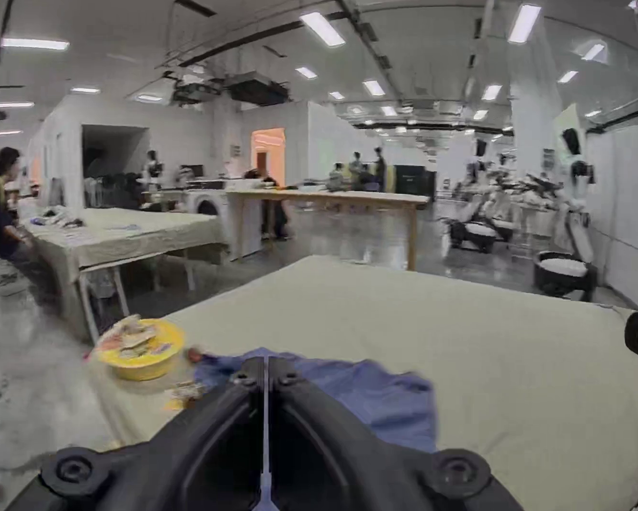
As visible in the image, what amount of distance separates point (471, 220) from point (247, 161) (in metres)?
6.588

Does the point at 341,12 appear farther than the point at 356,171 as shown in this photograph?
No

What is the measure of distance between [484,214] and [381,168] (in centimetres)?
325.3

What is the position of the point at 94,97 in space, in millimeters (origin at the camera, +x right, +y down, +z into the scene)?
(-5133, -3792, 4129)

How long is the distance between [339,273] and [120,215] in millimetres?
2005

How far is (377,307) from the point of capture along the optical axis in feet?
2.859

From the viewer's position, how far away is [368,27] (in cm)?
548.6

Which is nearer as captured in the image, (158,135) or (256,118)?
(158,135)

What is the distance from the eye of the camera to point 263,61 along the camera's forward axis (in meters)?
7.009

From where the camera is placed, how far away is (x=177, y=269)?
91.35 inches

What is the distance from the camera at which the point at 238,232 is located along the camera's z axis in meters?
2.603

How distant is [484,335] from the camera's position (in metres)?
0.693

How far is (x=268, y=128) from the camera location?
7.357 metres

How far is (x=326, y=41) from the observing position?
3.893 m

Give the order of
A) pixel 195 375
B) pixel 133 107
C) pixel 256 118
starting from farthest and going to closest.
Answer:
1. pixel 256 118
2. pixel 133 107
3. pixel 195 375

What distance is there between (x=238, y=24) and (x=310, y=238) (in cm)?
542.4

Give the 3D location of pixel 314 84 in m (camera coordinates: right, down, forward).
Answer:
(0.087, -5.783, 8.108)

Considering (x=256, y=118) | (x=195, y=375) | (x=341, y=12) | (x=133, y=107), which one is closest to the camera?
(x=195, y=375)

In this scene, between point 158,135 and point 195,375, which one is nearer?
point 195,375

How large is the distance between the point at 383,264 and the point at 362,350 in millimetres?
2502

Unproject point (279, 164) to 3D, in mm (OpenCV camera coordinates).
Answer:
(-1133, -2714, 7733)

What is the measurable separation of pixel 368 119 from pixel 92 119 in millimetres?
7997

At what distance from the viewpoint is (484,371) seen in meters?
0.537
